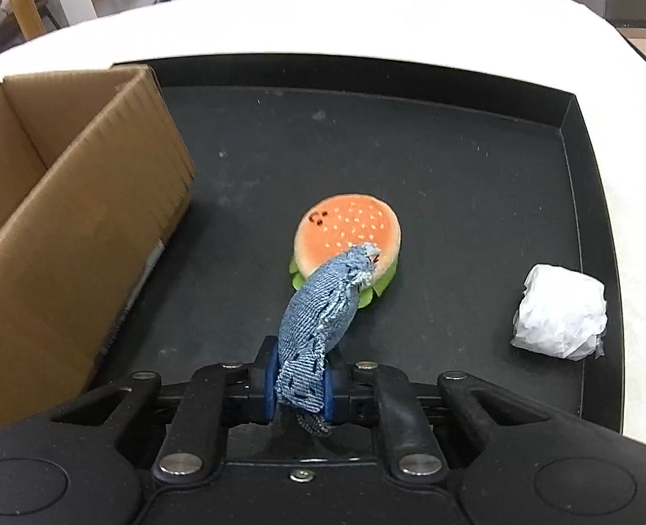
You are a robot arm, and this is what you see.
**hey which is further back, point column 587, row 368 or the denim scrap at column 318, row 320
Tell me briefly.**
Point column 587, row 368 sits farther back.

**Tell me how far into the scene point column 326, row 104 sits, measured from the camera. (in cm) Tell me briefly.**
That's 29.1 cm.

**From where this photo was taken, how far away is point column 617, row 345 in cm? Tell me briefly.**
Close to 14.2 cm.

**Check if point column 329, row 131 is closer to camera than point column 519, row 309.**
No

**Range to point column 348, row 150 in cm? Tell me briefly.**
26.0 cm from the camera.

**Tell me the distance from the camera to point column 493, row 89. (in cm) Tell me briefly.**
Point column 493, row 89 sits about 25.9 cm away.

